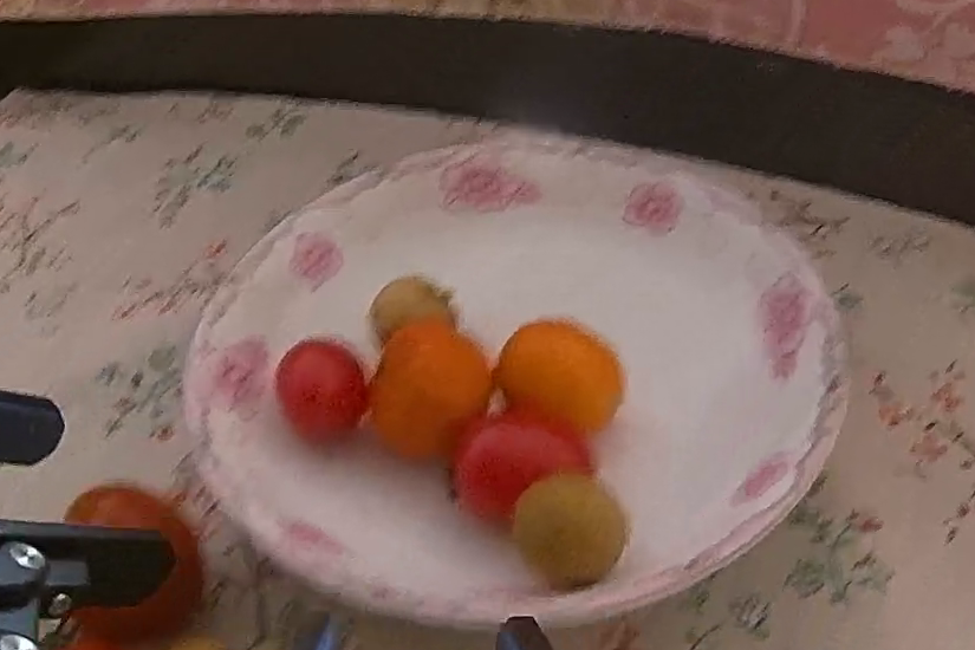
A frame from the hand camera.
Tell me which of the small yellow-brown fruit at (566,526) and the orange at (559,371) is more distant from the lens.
Probably the orange.

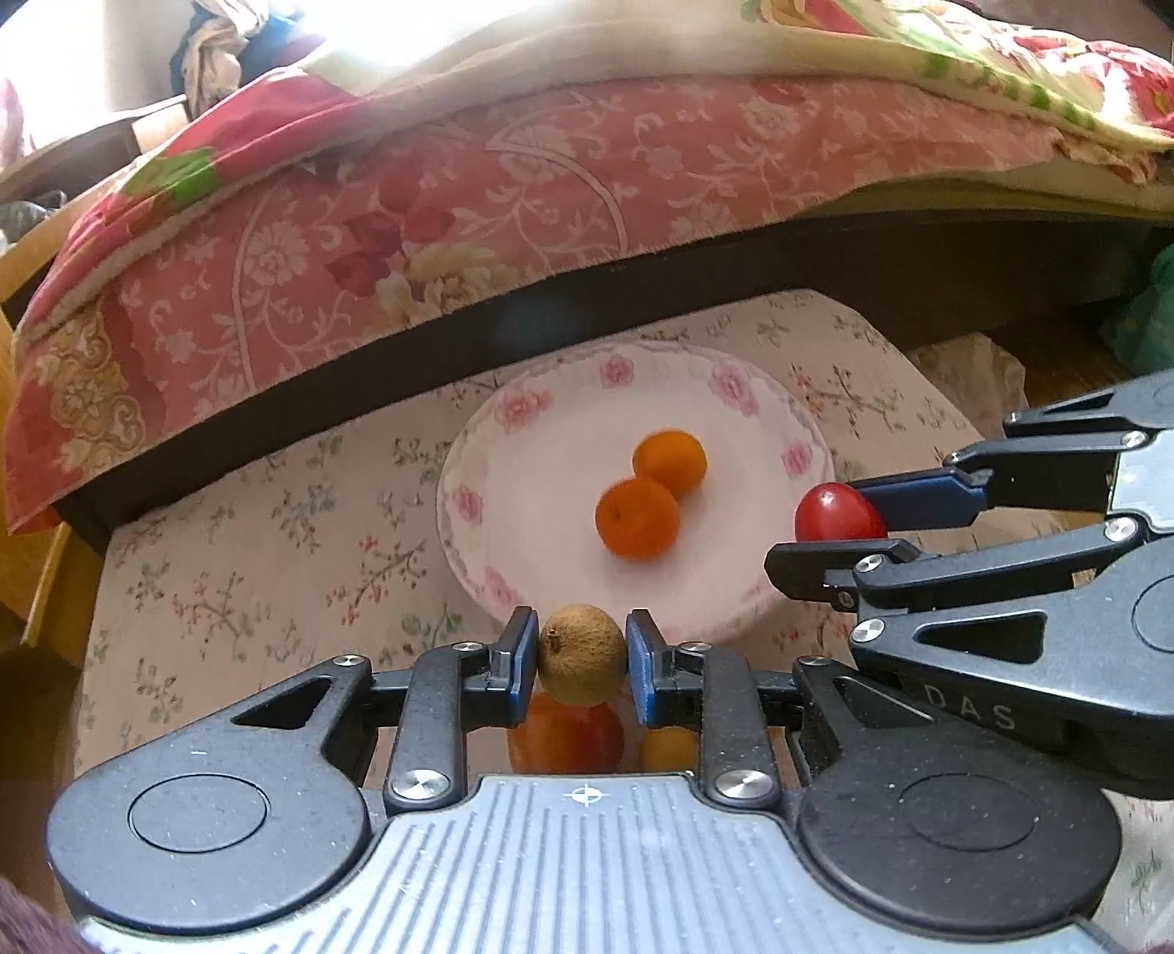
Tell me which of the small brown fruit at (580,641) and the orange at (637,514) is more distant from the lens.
Probably the orange.

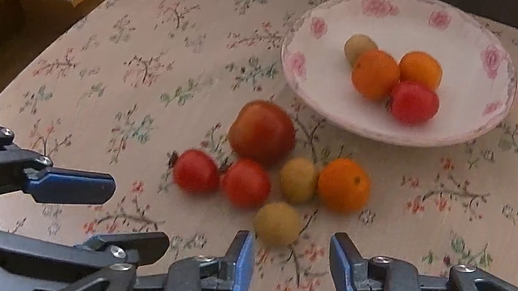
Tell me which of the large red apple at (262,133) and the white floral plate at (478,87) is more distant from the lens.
Probably the white floral plate.

